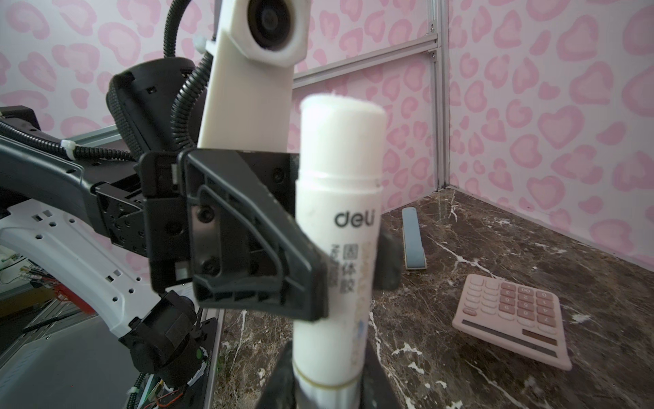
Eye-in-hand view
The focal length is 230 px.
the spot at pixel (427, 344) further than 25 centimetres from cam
Yes.
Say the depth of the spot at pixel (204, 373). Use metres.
About 0.391 metres.
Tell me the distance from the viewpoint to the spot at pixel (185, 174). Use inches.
Maybe 3.8 inches.
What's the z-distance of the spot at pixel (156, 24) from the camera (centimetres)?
I'd estimate 48.2 centimetres.
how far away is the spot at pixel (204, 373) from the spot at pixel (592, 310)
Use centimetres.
Estimated: 61.0 centimetres.
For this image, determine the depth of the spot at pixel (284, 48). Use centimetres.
About 10.5 centimetres from the camera.
